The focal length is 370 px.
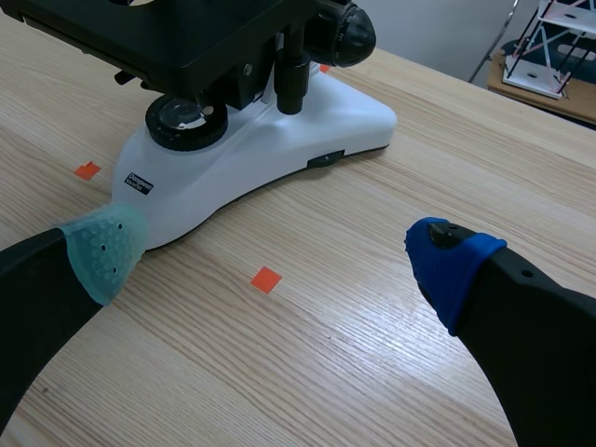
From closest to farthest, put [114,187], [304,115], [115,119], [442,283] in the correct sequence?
[442,283] < [114,187] < [304,115] < [115,119]

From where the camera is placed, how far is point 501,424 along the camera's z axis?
26.1 centimetres

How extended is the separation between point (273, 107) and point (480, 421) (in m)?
0.300

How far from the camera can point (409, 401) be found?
0.870 feet

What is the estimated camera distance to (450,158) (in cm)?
40.9

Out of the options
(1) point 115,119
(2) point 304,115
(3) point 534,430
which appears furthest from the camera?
(1) point 115,119

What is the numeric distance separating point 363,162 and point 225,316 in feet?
0.708

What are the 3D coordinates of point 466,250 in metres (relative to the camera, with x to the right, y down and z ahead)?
(0.041, 0.007, 0.091)

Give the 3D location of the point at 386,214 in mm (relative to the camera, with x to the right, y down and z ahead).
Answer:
(81, -7, 359)

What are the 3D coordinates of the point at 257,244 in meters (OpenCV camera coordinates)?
(-0.042, 0.021, 0.329)

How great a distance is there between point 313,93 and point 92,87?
272 mm

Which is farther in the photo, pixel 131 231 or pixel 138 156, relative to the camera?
pixel 138 156

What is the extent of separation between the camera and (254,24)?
19.2cm

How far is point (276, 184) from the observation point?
1.207 feet

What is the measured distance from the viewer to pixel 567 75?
1011 mm

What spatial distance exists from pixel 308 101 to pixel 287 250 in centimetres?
14.4

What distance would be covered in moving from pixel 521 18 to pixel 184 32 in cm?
138.3

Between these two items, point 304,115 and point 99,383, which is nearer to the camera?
point 99,383

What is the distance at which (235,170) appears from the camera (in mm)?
306

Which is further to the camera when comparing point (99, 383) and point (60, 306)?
point (99, 383)

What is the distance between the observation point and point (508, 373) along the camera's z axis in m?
0.081

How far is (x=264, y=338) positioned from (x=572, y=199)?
0.355m

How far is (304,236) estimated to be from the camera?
0.337 m
